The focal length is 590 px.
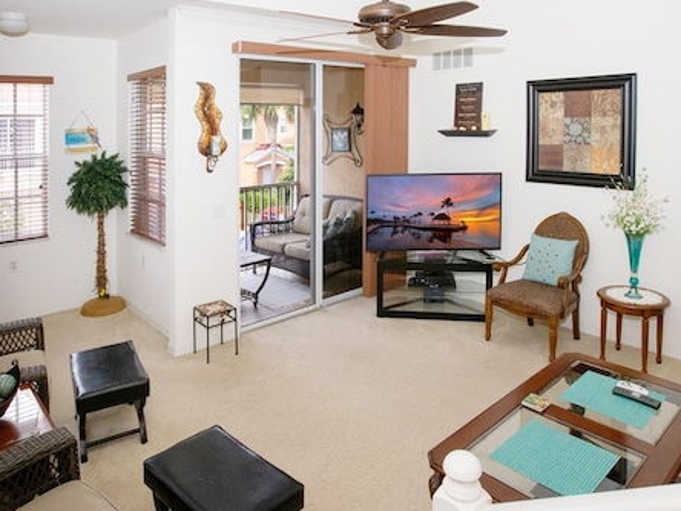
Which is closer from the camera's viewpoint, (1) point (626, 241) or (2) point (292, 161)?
(1) point (626, 241)

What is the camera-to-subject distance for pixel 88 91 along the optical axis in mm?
5844

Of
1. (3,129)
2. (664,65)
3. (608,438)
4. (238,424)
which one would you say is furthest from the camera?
(3,129)

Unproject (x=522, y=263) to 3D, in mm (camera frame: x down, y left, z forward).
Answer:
(74, -1716, 5597)

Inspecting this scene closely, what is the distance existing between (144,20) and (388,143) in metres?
2.62

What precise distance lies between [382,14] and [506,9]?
3.15 metres

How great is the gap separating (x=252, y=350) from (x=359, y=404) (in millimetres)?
1314

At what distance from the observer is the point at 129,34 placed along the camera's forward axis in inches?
221

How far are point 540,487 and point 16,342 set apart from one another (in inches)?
121

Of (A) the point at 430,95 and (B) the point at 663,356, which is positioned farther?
(A) the point at 430,95

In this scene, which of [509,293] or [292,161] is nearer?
[509,293]

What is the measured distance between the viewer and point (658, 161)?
4673mm

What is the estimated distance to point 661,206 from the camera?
4.69 meters

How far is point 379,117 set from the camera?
20.1ft

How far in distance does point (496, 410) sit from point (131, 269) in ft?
13.7

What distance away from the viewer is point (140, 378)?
347cm

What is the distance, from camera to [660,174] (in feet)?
15.3

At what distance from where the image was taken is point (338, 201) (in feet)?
20.0

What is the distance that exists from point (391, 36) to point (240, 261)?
2.76 meters

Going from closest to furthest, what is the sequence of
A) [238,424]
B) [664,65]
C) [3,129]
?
[238,424]
[664,65]
[3,129]

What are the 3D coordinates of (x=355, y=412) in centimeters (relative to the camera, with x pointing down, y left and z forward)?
(103, -10, 391)

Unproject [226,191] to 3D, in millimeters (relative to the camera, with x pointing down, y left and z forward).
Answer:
(-542, 963, 5013)

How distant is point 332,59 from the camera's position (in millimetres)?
5649
